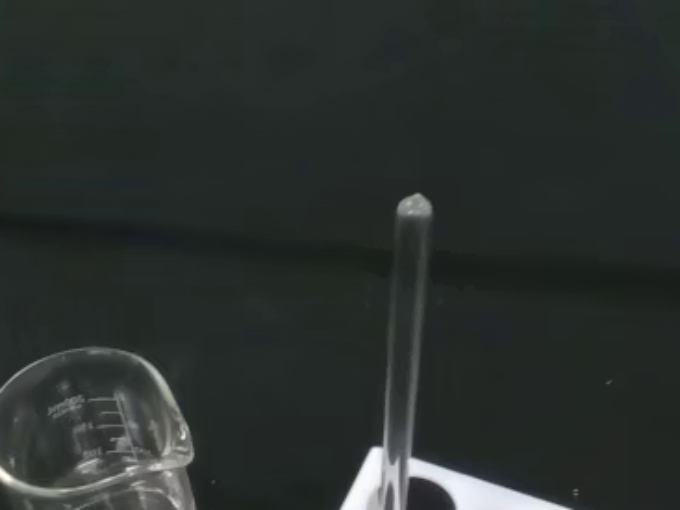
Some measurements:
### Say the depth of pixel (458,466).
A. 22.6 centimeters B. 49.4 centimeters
B.

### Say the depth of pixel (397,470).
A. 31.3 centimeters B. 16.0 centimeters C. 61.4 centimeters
A.

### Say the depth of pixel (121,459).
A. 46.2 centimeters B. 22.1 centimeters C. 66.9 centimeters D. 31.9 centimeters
A.

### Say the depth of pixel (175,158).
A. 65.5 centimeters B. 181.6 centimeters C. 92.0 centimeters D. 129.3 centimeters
A.

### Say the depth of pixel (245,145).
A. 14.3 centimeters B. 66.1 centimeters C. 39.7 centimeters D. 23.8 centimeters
B.

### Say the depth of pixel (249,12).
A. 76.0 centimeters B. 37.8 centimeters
A.

